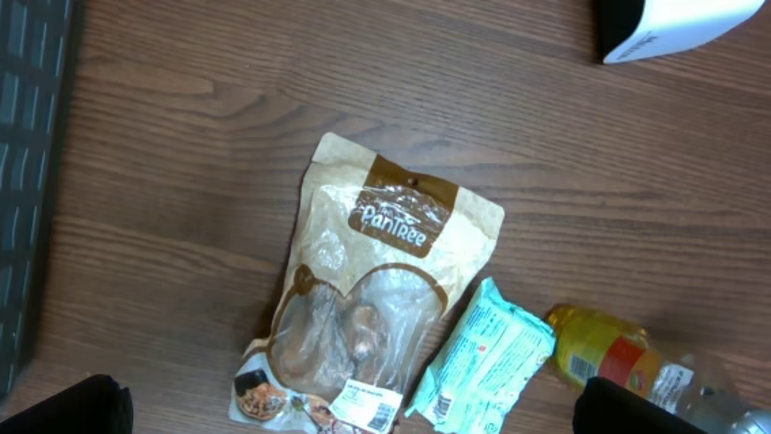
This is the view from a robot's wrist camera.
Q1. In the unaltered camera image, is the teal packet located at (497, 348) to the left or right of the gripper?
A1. right

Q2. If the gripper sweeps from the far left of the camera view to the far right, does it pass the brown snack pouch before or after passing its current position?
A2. after

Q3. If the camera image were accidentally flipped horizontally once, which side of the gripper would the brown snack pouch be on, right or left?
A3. left

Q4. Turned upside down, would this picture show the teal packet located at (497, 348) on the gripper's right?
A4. no

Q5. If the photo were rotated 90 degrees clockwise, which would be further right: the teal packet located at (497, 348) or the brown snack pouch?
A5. the brown snack pouch

